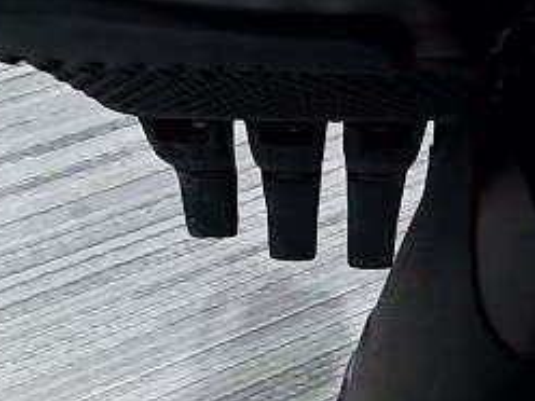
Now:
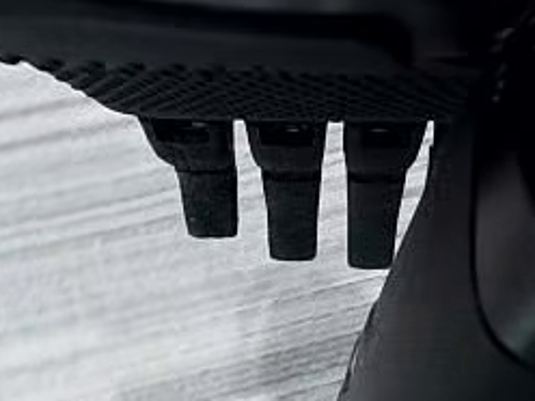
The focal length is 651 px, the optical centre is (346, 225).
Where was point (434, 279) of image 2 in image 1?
on the gripper
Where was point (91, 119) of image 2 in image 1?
out of view
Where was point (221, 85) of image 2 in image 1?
on the gripper
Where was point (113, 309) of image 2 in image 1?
out of view
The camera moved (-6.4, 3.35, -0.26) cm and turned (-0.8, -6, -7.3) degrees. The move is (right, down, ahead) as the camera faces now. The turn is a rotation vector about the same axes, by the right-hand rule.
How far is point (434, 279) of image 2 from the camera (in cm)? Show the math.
Same point in image 1: it moves with the camera, so can't triangulate
Depth by eye ~ 6.7 cm
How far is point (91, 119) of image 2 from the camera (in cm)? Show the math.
Same point in image 1: out of view, so can't triangulate
Depth by eye ~ 60.2 cm
